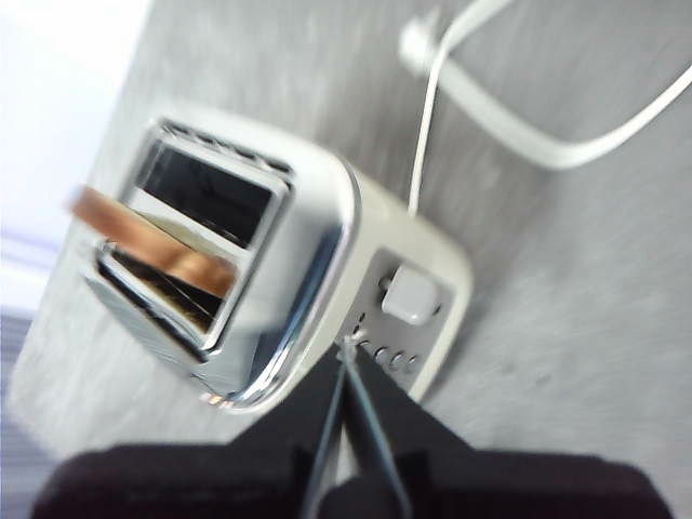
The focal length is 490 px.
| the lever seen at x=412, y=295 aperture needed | 29 mm |
